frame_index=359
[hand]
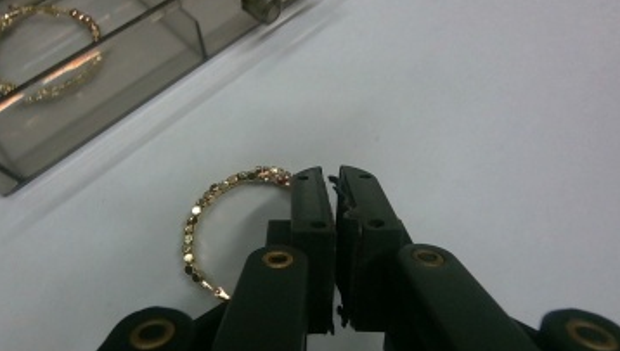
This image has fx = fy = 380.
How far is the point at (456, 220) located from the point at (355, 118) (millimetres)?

47

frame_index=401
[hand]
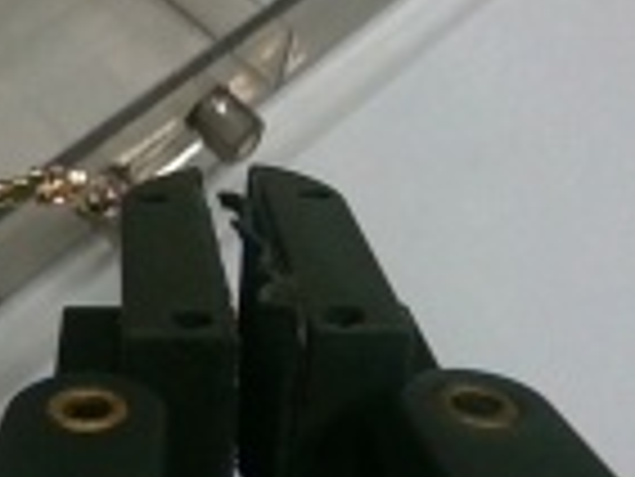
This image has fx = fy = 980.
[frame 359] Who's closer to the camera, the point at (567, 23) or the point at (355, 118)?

point at (355, 118)

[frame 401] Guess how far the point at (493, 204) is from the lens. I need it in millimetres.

195

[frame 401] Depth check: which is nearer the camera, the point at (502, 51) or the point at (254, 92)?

point at (254, 92)

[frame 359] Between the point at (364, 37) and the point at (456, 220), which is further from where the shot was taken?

point at (364, 37)

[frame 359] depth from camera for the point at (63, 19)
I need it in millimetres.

144

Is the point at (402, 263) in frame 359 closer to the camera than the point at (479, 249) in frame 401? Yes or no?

Yes

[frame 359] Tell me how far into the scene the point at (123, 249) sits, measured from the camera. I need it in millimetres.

109

